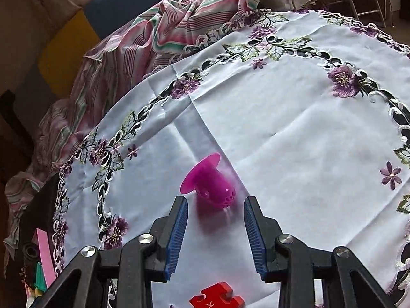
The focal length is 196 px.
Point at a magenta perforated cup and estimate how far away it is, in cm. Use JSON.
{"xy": [211, 184], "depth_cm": 18.9}
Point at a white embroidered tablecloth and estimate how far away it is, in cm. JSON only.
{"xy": [298, 132], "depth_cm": 21.3}
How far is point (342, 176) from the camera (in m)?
0.16
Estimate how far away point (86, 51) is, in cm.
69.2
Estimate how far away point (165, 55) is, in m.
0.45
